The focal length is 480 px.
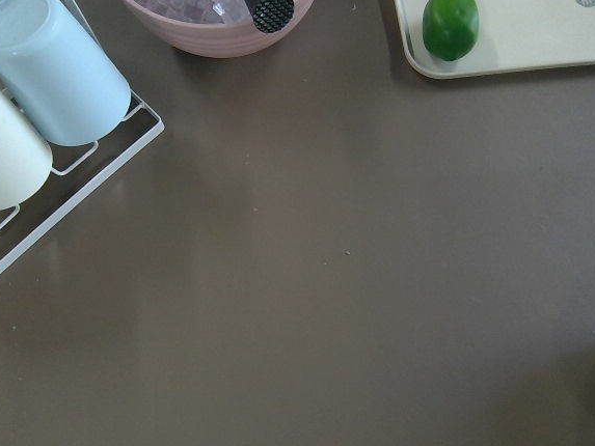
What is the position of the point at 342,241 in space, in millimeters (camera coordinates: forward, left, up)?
(423, -39, -16)

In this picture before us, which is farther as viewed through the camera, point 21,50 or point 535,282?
point 535,282

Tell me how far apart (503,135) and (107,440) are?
0.43 m

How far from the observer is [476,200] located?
1.436 ft

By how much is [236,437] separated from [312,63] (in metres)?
0.34

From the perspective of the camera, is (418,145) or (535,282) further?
(418,145)

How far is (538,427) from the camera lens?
38.4 centimetres

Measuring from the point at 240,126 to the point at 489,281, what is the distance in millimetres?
261

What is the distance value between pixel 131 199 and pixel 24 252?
101 millimetres

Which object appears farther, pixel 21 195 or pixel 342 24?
pixel 342 24

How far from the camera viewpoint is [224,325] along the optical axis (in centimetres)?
39.9

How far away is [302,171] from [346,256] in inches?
3.43

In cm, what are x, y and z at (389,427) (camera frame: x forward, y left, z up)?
(38.1, -7.3, -16.2)

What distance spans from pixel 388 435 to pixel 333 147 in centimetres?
25.0

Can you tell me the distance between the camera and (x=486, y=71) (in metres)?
0.47

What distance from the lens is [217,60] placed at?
18.49 inches

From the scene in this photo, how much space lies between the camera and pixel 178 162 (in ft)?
1.44

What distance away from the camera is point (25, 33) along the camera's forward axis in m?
0.29

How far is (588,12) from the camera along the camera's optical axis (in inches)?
19.53

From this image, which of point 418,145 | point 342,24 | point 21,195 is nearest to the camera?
point 21,195

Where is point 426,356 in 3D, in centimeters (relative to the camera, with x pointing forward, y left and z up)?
(39.7, -10.6, -11.0)

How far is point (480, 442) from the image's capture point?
1.246 ft

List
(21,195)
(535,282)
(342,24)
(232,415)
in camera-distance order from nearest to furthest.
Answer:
(21,195)
(232,415)
(535,282)
(342,24)
